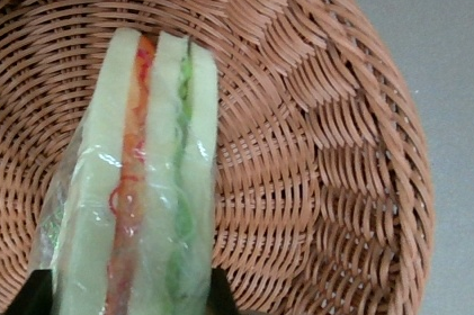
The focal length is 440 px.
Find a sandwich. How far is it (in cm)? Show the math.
Location: (139, 209)
Endpoints: (66, 200), (213, 214)
Size in pixels = sqrt((213 - 66)**2 + (214 - 200)**2) = 148 px
True size ~ 5.0 cm
Distance = focal length * true size / size in pixels = 440 * 5.0 / 148 = 14.9 cm
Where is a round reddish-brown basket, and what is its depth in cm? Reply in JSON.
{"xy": [320, 119], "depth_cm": 19.8}
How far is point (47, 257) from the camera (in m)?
0.176
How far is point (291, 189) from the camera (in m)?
0.217
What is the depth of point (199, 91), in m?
0.171
